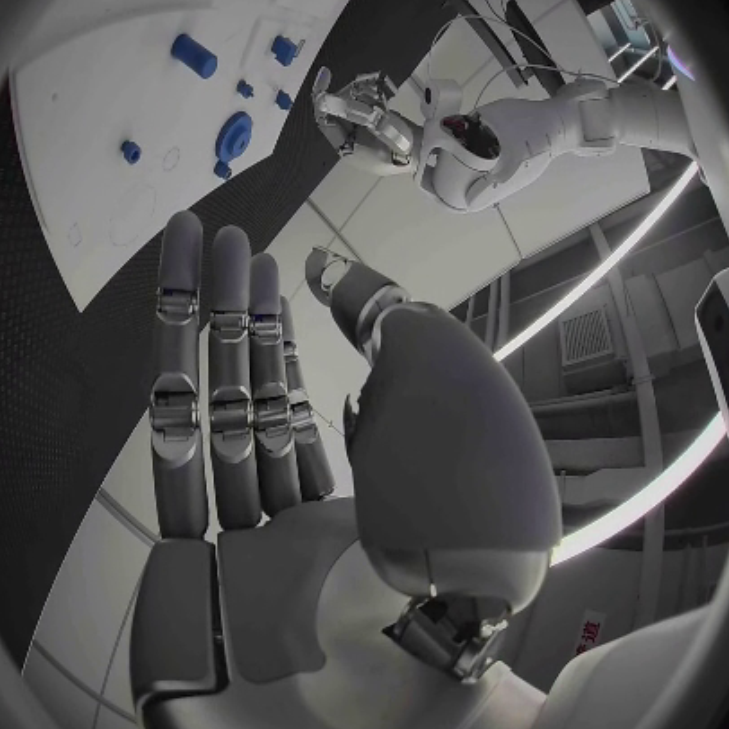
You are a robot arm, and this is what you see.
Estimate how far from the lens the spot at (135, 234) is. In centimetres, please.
About 17.9cm

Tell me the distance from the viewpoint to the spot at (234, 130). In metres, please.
About 0.218m

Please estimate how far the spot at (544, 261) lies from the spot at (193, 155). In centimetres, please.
About 446.2cm

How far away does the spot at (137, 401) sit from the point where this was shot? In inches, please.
About 17.7in

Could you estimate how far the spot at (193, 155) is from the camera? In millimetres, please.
About 194mm

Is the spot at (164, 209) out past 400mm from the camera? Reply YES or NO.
NO

